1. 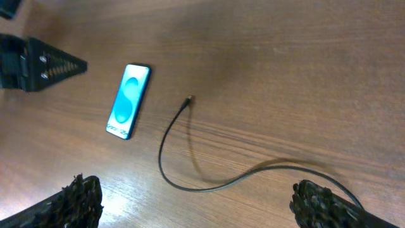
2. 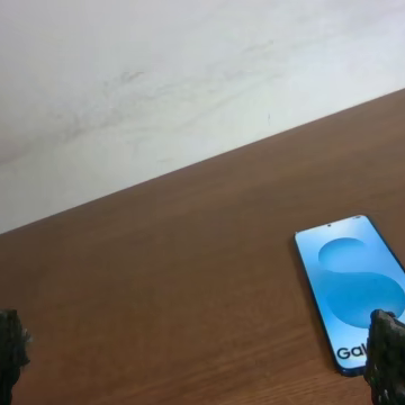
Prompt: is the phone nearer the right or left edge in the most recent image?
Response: right

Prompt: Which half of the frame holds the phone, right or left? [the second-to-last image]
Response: left

